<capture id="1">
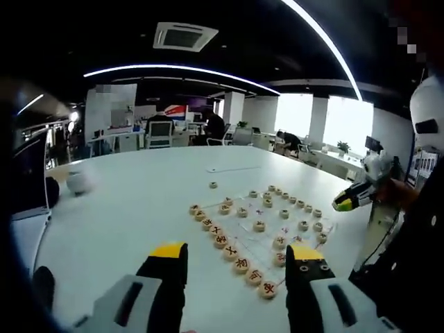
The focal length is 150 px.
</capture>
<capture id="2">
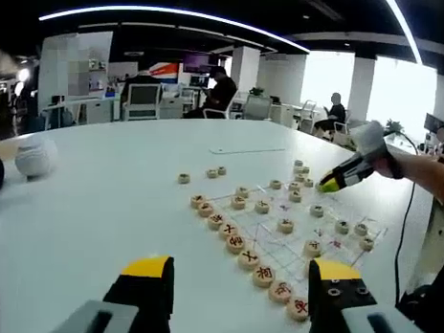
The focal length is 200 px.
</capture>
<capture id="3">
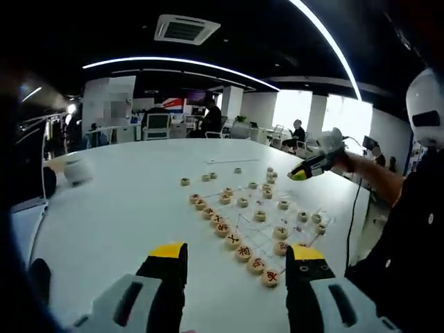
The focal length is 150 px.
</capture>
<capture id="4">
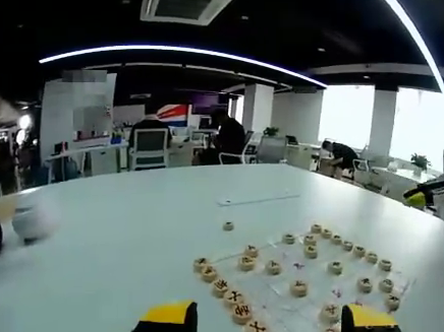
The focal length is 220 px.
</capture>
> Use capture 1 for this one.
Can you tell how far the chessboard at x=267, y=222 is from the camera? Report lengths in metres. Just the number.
0.32
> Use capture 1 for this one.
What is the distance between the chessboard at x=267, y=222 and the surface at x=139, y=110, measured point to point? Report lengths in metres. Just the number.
6.21
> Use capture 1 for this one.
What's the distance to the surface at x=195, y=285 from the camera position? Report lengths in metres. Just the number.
0.16
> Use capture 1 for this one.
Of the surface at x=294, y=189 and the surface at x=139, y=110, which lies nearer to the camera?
surface at x=294, y=189
